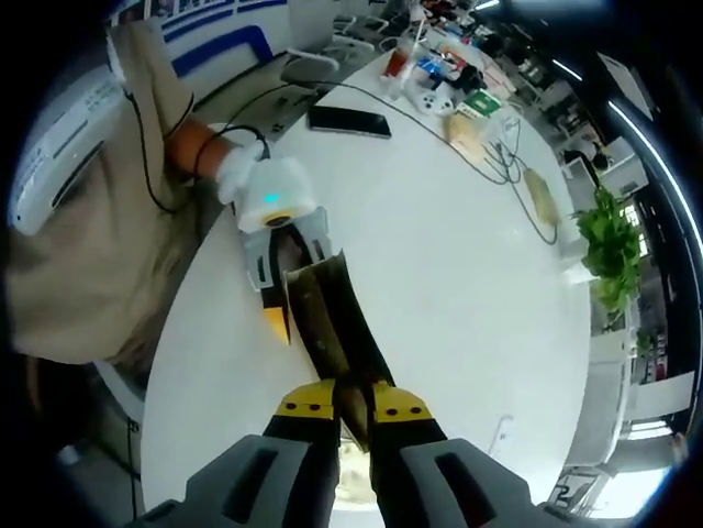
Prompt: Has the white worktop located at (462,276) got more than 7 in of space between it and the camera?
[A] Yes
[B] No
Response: A

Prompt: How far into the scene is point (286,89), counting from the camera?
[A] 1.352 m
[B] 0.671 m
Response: A

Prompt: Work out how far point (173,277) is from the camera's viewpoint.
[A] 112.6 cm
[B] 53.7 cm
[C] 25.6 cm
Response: C

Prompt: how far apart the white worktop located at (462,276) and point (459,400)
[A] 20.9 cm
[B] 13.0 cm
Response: A

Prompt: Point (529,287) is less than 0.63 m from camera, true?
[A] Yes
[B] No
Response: A

